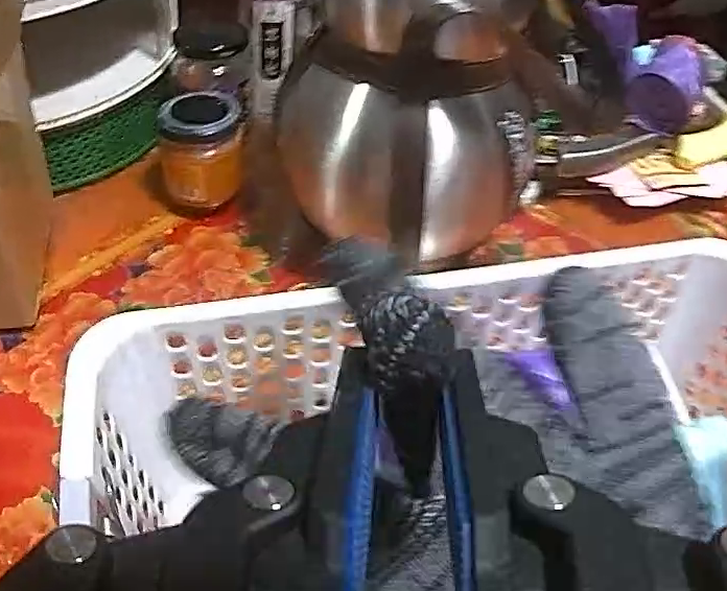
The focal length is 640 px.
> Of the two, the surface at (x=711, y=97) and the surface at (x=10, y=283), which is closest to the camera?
The surface at (x=10, y=283), it seems.
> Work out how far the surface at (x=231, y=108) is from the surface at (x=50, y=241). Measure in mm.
Close to 163 mm.
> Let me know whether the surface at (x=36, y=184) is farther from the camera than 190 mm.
yes
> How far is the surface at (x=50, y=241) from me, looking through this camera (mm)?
420 mm or so.
